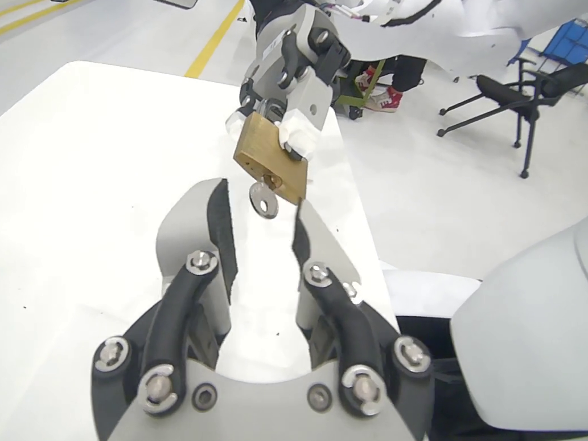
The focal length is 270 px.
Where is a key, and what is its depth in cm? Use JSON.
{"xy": [264, 203], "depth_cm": 12.7}
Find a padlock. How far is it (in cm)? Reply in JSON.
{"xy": [267, 156], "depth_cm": 13.6}
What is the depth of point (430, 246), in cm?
125.9
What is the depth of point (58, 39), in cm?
190.5
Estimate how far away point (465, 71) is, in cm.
41.3
